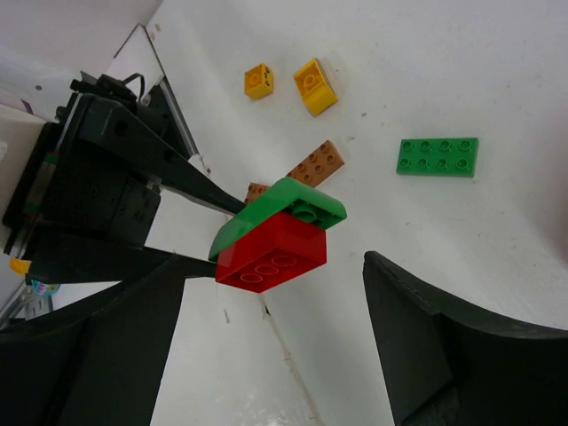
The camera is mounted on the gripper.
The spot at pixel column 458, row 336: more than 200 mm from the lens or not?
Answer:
no
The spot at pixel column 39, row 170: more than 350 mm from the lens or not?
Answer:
no
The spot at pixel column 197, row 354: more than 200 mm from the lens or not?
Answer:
yes
